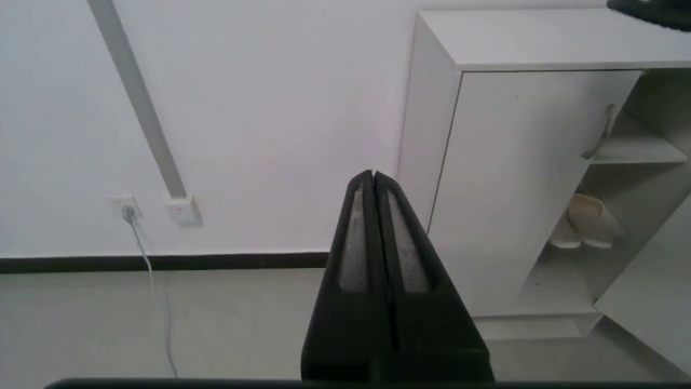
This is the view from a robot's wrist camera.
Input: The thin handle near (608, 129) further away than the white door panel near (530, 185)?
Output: no
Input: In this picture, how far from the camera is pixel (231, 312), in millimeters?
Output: Maybe 1077 mm.
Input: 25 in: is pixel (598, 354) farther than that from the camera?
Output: yes
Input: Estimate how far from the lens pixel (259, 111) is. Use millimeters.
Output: It's about 811 mm away.
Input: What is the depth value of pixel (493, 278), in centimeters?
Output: Somewhere near 80.0 cm.
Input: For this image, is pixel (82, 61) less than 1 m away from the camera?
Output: yes
